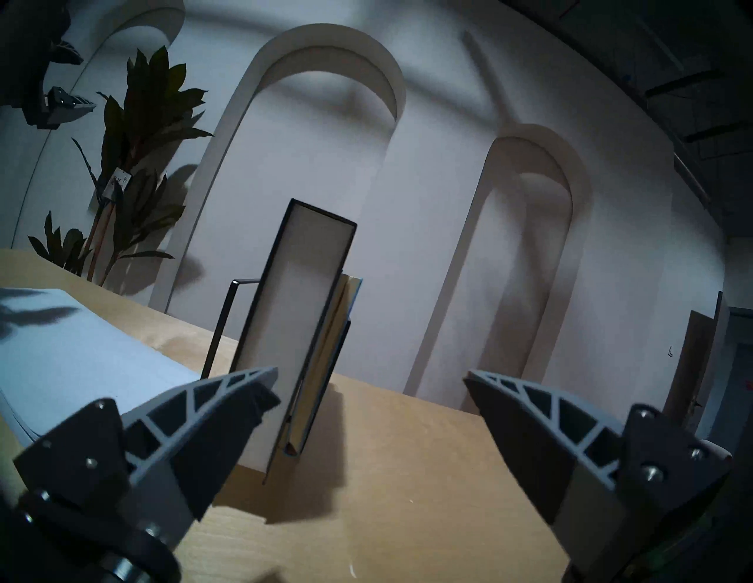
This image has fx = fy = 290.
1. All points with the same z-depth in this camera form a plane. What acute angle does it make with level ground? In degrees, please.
89
